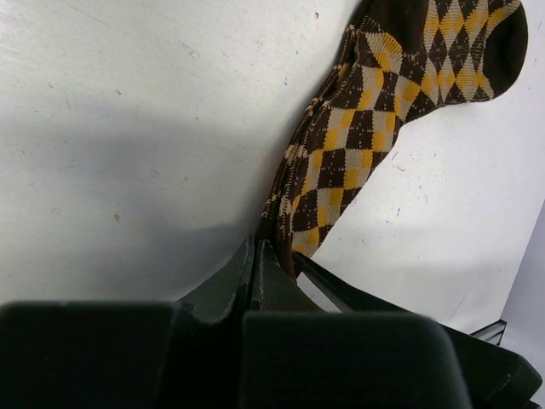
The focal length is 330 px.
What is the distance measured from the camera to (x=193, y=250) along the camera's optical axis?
0.170 meters

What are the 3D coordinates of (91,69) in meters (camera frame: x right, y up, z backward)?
(-0.066, 0.051, -0.122)

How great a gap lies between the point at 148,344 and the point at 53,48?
123 mm

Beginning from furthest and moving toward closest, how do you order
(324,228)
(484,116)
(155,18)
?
(484,116) > (324,228) > (155,18)

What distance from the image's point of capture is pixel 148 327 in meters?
0.032

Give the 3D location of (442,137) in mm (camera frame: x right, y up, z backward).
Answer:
(151, 61, -293)

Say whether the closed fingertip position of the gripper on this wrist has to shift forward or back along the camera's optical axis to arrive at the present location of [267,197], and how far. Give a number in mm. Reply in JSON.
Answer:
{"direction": "forward", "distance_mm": 40}

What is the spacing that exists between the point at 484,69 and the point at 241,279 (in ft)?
0.935

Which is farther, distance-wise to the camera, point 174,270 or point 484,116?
point 484,116

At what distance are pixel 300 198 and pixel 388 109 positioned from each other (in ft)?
0.283

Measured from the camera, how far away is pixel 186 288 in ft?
0.567

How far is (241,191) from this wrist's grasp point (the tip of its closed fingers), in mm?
39

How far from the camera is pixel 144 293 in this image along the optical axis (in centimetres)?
15.9

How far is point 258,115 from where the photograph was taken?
0.171 metres

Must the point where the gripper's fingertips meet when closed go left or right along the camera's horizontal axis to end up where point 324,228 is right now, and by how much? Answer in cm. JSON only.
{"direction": "right", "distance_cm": 3.9}

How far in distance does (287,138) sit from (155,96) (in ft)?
0.247

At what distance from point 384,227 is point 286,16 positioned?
0.179 meters

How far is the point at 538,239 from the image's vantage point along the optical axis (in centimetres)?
59.2

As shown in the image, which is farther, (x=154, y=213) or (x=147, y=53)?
(x=154, y=213)

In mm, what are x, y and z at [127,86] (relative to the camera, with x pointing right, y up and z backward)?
(-57, 47, -131)

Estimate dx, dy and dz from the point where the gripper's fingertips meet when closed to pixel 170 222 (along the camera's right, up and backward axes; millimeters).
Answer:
(-42, 10, -9)

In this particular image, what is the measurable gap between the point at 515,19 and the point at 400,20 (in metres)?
0.143

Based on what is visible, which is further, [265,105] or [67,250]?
[265,105]

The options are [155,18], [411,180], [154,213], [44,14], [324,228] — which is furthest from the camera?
[411,180]

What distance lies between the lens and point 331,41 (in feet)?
0.611

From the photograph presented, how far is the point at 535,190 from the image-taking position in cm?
51.8

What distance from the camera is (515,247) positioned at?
0.540 metres
